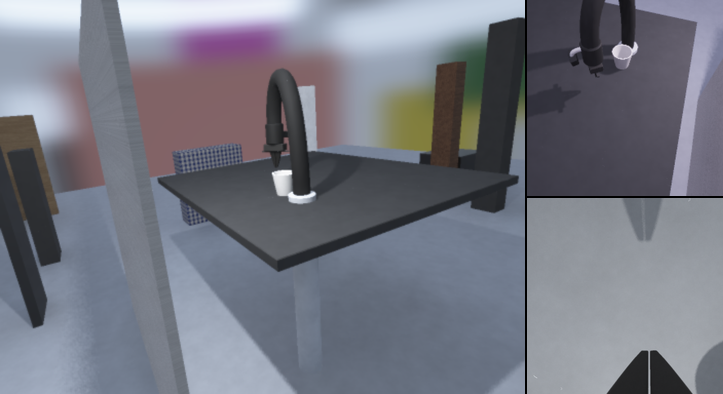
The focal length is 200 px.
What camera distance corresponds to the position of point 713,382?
0.194 metres

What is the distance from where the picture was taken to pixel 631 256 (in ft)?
0.567

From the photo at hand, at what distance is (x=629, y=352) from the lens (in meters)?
0.196

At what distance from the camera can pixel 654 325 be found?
0.611ft

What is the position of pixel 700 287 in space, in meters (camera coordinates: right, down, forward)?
(0.068, -0.007, 0.172)

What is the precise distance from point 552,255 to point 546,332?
72 mm

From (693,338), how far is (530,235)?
0.170m

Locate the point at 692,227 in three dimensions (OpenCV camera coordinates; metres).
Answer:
(0.056, -0.057, 0.161)

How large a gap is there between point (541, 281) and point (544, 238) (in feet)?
0.125

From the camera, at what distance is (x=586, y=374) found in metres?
0.207

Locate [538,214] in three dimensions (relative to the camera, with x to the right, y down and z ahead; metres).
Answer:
(-0.070, -0.067, 0.173)

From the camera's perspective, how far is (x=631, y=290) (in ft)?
0.591

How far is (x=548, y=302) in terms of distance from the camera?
0.192 m

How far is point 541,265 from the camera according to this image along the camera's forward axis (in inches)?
7.25

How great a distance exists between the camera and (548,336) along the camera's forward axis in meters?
0.201
